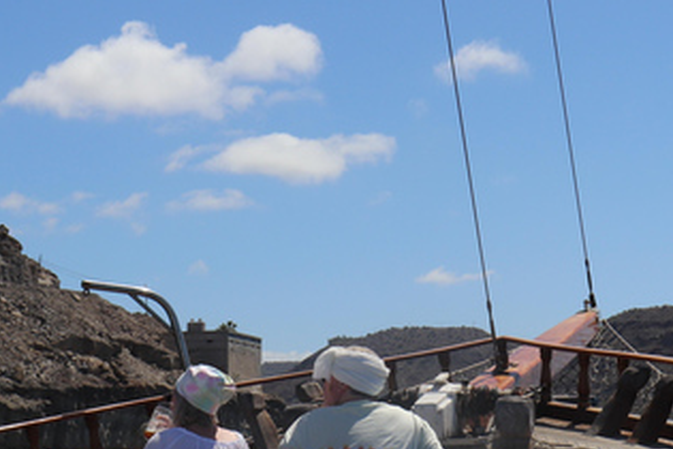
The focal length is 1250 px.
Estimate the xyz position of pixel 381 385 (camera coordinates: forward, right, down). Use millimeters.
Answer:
(4303, 158, 543)

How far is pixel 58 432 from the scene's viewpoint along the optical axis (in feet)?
200

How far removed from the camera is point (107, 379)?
6777 cm

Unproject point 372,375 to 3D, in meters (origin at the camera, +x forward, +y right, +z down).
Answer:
(4.30, 0.13, 0.51)

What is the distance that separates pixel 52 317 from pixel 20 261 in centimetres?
606

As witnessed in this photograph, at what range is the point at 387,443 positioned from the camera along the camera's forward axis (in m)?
4.23

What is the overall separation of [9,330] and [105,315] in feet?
37.2

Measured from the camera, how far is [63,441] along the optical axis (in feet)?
195

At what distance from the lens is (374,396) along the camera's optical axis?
4.44 meters

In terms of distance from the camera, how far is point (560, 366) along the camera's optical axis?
13349 mm

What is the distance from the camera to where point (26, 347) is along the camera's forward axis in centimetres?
6856

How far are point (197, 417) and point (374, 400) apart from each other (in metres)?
0.71

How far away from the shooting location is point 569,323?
16667mm

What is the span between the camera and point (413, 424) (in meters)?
4.33

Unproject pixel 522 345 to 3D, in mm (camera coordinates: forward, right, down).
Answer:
(12946, 1929, 1244)
